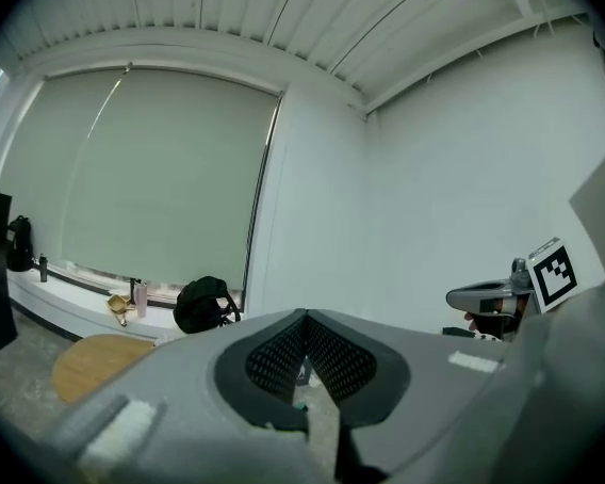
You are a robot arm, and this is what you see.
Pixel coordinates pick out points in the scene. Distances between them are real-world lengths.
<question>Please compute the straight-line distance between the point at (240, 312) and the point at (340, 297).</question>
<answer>~0.88m</answer>
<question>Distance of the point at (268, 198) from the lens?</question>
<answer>~1.11m</answer>
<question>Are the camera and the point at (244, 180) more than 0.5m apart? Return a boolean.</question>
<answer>true</answer>
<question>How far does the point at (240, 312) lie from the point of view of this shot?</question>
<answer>~1.26m</answer>
